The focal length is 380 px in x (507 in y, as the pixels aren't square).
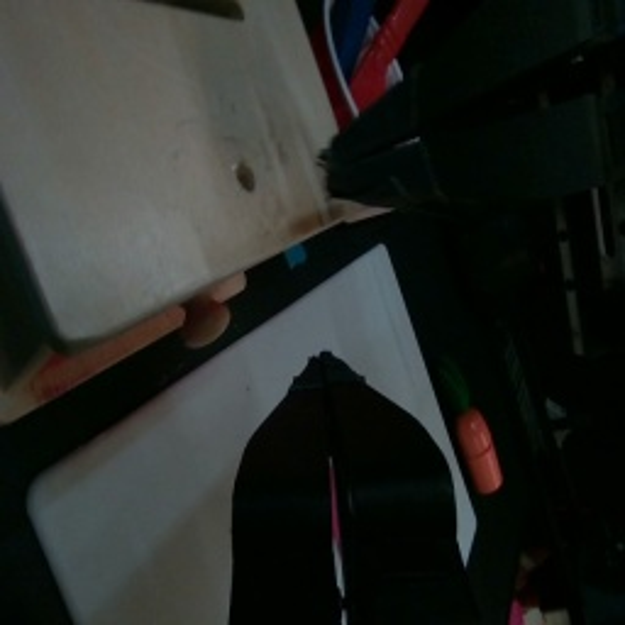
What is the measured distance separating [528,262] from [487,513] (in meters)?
0.249

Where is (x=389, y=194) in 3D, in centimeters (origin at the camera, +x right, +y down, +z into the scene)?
(2.9, -3.6, 14.7)

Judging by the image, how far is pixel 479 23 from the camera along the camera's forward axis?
0.124 metres

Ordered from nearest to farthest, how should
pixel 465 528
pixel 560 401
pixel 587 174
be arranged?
1. pixel 587 174
2. pixel 465 528
3. pixel 560 401

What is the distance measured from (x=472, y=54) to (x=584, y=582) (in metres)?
0.688

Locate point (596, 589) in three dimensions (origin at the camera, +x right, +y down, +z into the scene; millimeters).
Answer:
(424, 306, 567)

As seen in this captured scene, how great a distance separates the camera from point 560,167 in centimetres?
11.9

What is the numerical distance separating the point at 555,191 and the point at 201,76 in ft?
0.383

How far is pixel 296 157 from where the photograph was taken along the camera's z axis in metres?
0.149

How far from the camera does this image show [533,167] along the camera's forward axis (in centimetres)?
12.3

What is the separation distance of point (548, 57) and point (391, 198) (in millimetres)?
58

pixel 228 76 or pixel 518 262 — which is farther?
pixel 518 262

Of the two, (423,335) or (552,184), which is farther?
(423,335)

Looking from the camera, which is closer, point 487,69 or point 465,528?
point 487,69

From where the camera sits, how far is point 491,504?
18.19 inches

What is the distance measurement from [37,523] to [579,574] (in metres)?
0.720

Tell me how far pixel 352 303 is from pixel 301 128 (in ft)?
0.622

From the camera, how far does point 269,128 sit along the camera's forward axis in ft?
0.462

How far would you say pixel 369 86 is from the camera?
241 millimetres

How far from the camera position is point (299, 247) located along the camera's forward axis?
30.3cm

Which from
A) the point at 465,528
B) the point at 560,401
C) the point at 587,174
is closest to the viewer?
the point at 587,174

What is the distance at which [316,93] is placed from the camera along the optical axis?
6.62 inches

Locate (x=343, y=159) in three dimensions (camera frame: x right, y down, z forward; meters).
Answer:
(0.011, -0.048, 0.155)
